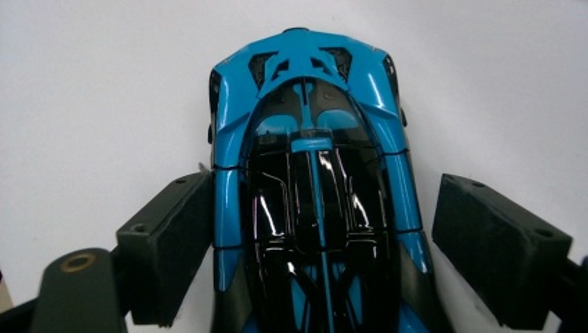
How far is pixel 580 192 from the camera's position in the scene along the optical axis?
0.11 m

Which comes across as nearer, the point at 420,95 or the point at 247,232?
the point at 247,232

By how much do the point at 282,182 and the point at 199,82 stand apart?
0.08 meters

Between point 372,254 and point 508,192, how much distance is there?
0.259ft

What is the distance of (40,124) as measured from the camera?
133 millimetres

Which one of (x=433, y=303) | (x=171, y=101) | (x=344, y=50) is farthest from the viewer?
(x=171, y=101)

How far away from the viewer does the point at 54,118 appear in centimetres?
13.4

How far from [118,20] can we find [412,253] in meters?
0.17

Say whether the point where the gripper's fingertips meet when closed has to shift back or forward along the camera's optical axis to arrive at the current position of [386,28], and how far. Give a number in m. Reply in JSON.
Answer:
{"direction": "forward", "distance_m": 0.029}

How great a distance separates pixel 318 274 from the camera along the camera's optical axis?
6.9 centimetres

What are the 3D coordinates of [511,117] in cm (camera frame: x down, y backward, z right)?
(-2.0, -12.4, 9.0)

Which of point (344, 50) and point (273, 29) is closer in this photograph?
point (344, 50)

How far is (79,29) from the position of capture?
15.0 centimetres

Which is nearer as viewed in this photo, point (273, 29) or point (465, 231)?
point (465, 231)

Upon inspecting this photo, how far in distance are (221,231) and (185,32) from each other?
0.371 ft

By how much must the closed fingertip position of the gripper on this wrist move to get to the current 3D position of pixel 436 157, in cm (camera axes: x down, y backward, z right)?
(-1.0, -0.8, 4.8)

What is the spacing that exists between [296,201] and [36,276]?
0.364 ft

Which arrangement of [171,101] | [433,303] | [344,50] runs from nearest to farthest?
[433,303] → [344,50] → [171,101]

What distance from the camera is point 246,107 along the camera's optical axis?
95 millimetres

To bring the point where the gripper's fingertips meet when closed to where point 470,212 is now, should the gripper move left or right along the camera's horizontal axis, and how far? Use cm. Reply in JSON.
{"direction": "right", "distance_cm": 3.7}

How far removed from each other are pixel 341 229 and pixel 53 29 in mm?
176

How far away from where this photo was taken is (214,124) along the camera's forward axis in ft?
0.28

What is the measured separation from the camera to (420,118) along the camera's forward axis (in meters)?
0.13

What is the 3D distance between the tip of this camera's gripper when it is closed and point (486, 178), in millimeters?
67

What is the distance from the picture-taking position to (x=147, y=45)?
145 millimetres

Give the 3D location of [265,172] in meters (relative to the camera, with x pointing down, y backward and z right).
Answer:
(0.002, -0.076, -0.007)

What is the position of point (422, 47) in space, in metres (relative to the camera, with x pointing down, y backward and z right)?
(-0.054, -0.137, 0.059)
